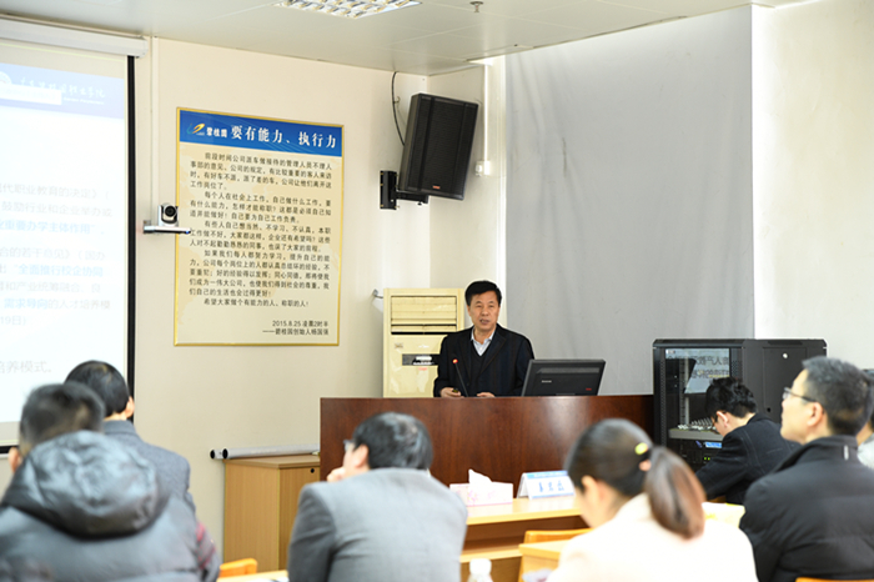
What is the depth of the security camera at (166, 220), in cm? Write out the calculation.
Endpoints: (142, 227), (190, 228)
Physical span: about 27.1 cm
Span in the image = sqrt((190 - 142)^2 + (228 - 227)^2) = 48 px
Focal length: about 1700 px
Distance = focal length * physical span / span in the image = 1700 * 27.1 / 48 = 959.8 cm
